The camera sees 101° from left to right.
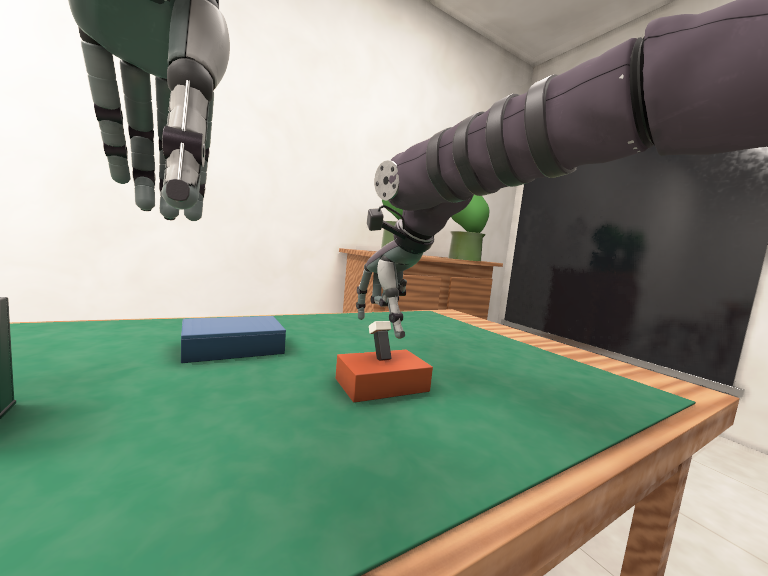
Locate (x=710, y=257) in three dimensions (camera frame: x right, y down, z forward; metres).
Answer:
(2.177, -0.203, 2.116)

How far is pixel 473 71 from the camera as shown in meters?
2.88

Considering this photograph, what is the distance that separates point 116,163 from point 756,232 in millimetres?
3024

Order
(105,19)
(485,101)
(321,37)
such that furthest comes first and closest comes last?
(485,101) → (321,37) → (105,19)

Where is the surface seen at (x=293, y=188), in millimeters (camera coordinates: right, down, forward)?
(-637, -700, 2233)

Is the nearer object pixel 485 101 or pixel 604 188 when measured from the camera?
pixel 604 188

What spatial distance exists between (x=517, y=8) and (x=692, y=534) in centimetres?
344.6

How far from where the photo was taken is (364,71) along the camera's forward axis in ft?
7.75

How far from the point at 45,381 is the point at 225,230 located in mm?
1765

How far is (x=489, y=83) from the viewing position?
2.99 meters

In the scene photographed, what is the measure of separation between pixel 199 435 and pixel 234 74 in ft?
7.47

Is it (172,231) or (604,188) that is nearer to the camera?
(172,231)

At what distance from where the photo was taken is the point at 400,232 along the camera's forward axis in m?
0.46

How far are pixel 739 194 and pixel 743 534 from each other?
191.6cm

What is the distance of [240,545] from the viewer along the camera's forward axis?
0.797ft

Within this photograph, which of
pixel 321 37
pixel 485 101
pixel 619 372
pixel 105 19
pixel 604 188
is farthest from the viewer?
pixel 485 101

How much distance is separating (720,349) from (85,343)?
10.313 ft

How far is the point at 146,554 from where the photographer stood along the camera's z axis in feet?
0.75

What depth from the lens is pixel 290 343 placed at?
0.72 meters

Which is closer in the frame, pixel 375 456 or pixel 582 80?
pixel 582 80

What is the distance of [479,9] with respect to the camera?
2.57 m

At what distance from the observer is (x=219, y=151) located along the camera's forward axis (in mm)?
1972

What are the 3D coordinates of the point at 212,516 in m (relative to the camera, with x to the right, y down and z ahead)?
(-0.143, 0.191, 0.265)
